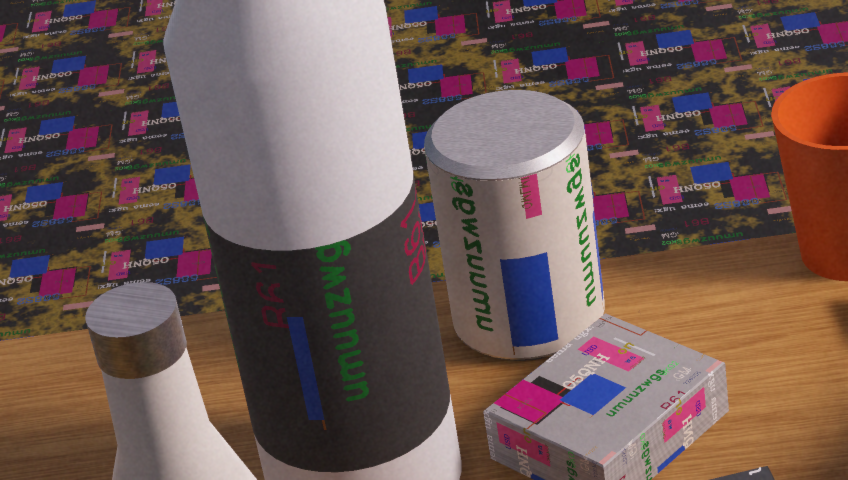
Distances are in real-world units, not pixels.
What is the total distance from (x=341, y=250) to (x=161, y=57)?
206.9 cm

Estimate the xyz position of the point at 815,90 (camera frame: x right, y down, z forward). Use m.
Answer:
(0.189, -0.072, 1.066)

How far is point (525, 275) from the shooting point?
101.5 cm

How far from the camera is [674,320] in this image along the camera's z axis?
105.8cm

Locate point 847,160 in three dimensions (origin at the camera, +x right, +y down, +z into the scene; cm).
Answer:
(19.4, -3.6, 101.5)

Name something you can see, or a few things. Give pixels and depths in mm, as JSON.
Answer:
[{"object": "box", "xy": [607, 407], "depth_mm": 965}]

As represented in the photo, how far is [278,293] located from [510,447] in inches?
5.85

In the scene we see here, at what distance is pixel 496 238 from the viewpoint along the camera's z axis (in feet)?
3.30

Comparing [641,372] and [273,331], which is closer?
[273,331]

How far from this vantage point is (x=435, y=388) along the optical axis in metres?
0.94

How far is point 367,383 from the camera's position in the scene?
91.3 cm

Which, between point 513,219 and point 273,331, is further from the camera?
point 513,219

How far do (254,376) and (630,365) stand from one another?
0.17m

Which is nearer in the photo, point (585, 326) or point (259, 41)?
point (259, 41)

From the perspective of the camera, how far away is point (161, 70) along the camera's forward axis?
2877 millimetres

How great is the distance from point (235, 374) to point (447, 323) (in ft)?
0.35

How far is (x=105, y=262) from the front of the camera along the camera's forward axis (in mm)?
2520

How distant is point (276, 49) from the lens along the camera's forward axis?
2.717ft
